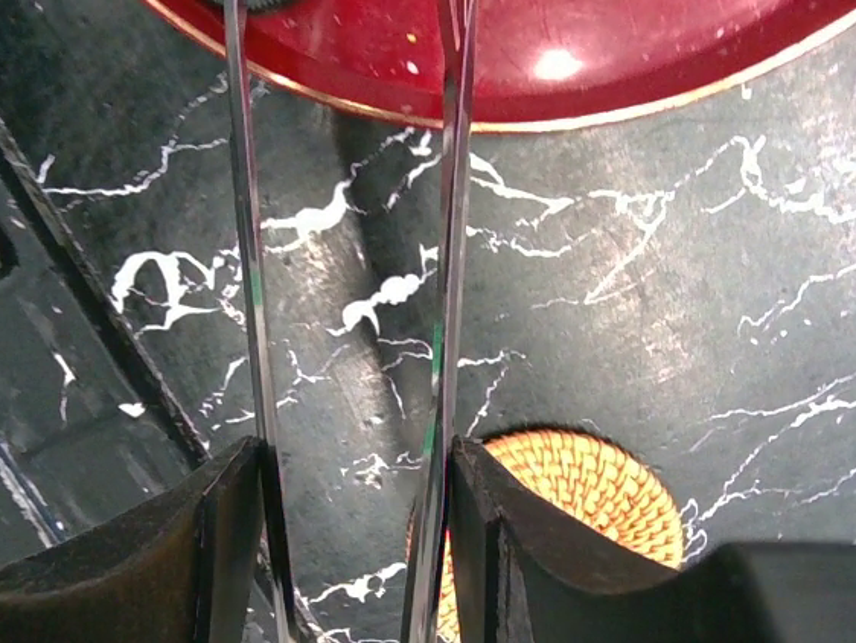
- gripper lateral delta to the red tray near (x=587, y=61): Right: 6.6cm.
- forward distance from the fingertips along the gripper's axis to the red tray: 10.5cm.
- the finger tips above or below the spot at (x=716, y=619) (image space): Above.
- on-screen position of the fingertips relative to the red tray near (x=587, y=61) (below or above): Below.
